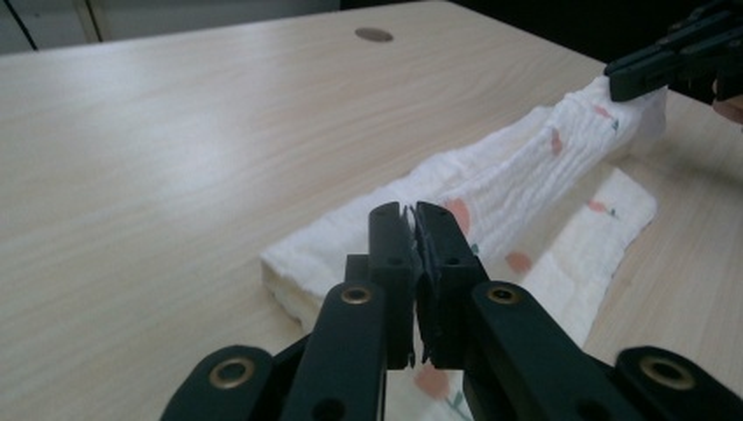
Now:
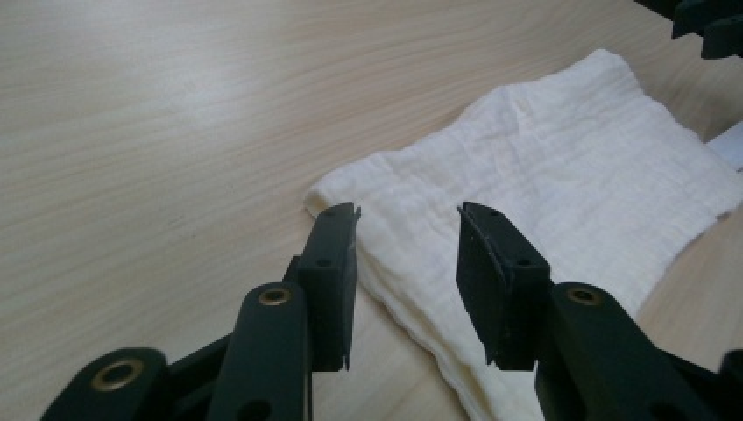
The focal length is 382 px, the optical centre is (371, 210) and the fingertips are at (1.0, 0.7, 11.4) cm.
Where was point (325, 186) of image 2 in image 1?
[276, 257]
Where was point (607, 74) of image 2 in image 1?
[542, 125]
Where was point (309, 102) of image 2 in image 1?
[273, 184]
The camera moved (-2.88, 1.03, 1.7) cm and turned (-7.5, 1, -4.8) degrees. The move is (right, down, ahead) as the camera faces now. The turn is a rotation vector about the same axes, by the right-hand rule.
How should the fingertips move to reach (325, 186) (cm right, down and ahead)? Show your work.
Match in image 1: (276, 257)
Lens distortion: small
Without the rotation = (276, 257) rotated by (7.5, -1, 4.8) degrees = (268, 199)
Parallax in x = 268 - 325 = -57 px
Pixels from centre = 268 - 371 = -103 px
Depth = (focal length × move right - pixels from centre × move ahead) / parallax = (382 × (-2.88) - (-103) × 1.7) / (-57) = (-1100.16 - (-175.1)) / (-57) = -925.06 / (-57) = 16.2 cm
Right of the camera = (x - centre x) × depth / focal length = (325 - 371) × 16.2 / 382 = -2.0 cm
Down from the camera = (y - centre y) × depth / focal length = (186 - 210) × 16.2 / 382 = -1.0 cm
Offset = (right, down, depth) - fingertips = (-2.0, -1.0, 16.2) - (1.0, 0.7, 11.4) = (-3.0, -1.7, 4.8) cm
Between the fingers? no
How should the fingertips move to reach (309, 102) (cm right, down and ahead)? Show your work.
Match in image 1: (273, 184)
Lens distortion: small
Without the rotation = (273, 184) rotated by (7.5, -1, 4.8) degrees = (269, 124)
Parallax in x = 269 - 309 = -40 px
Pixels from centre = 269 - 371 = -102 px
Depth = (focal length × move right - pixels from centre × move ahead) / parallax = (382 × (-2.88) - (-102) × 1.7) / (-40) = (-1100.16 - (-173.4)) / (-40) = -926.76 / (-40) = 23.2 cm
Right of the camera = (x - centre x) × depth / focal length = (309 - 371) × 23.2 / 382 = -3.8 cm
Down from the camera = (y - centre y) × depth / focal length = (102 - 210) × 23.2 / 382 = -6.6 cm
Offset = (right, down, depth) - fingertips = (-3.8, -6.6, 23.2) - (1.0, 0.7, 11.4) = (-4.8, -7.3, 11.8) cm
Between the fingers? no
